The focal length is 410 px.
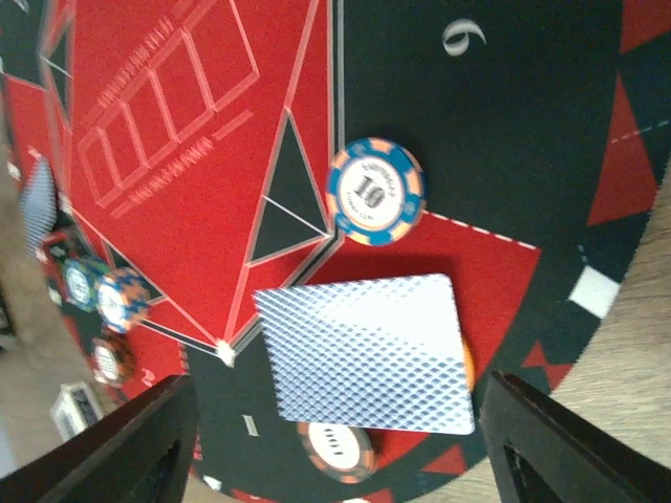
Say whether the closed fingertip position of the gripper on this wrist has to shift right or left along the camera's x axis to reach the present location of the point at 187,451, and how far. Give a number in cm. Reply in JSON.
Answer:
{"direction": "left", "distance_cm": 3.3}

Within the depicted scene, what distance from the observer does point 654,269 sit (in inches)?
4.52

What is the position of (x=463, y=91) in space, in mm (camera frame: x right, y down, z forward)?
(43, -53, 134)

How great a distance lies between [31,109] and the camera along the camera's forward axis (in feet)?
1.104

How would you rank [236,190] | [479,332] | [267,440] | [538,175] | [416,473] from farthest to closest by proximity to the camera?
[267,440], [236,190], [416,473], [479,332], [538,175]

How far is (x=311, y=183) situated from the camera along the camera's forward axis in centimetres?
17.8

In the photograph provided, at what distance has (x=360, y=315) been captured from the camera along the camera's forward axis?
15.9 cm

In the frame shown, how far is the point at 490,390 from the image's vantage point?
0.091m

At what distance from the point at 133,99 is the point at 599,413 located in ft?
0.911

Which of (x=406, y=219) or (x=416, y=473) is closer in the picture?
(x=406, y=219)

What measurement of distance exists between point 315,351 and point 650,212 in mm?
126

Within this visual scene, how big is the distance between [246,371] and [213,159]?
11.8 centimetres

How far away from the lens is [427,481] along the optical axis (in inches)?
6.80

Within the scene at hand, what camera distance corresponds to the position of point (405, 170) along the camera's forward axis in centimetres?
14.4

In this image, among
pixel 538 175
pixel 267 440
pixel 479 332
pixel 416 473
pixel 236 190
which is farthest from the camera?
pixel 267 440

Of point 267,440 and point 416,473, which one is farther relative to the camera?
point 267,440

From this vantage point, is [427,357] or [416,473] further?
[416,473]

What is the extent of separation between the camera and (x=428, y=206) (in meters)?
0.149

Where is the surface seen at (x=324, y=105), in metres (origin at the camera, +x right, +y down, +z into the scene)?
(-0.004, -0.060, 0.167)

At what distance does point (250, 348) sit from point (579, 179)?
17.6 centimetres

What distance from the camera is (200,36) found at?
0.201 m

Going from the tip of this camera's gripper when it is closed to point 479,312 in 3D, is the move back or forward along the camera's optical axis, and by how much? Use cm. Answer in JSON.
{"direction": "forward", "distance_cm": 5.0}

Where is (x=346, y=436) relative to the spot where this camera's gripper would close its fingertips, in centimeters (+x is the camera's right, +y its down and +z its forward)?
(0.4, 4.6, 8.1)

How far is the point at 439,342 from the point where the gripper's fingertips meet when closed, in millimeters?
64

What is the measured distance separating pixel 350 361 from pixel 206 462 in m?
0.179

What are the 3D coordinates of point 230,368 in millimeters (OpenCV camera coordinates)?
(-61, 69, 241)
